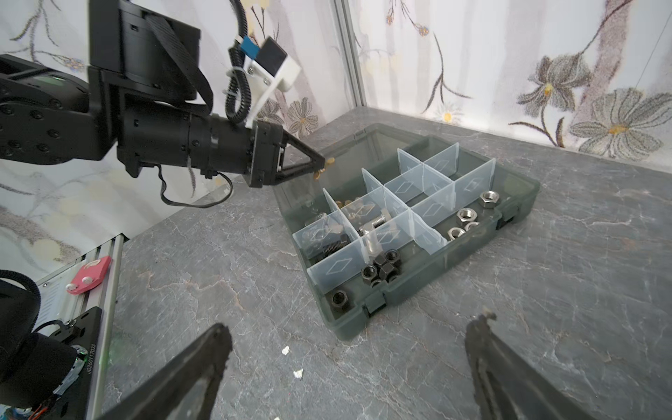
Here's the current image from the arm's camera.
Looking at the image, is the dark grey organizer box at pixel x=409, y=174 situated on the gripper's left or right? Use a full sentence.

Relative to the gripper, the dark grey organizer box at pixel x=409, y=174 is on the right.

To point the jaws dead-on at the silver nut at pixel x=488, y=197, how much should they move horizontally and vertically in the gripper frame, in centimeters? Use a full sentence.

To line the gripper up with the silver nut at pixel x=488, y=197 in its own frame, it should move 20.7 centimeters to the right and 5.5 centimeters down.

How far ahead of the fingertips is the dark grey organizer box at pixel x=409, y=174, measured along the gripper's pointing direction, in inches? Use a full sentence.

In the pointing direction, the distance still to close between the jaws and the dark grey organizer box at pixel x=409, y=174 is 11.0 inches.

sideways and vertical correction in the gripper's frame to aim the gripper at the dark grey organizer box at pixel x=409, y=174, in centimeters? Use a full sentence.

To center the dark grey organizer box at pixel x=409, y=174 on the tool axis, the gripper moves 10.1 centimeters to the right and 3.5 centimeters down.

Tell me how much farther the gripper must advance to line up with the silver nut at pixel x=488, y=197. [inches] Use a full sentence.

The approach depth from the fingertips to the silver nut at pixel x=488, y=197 is about 9.7 inches.

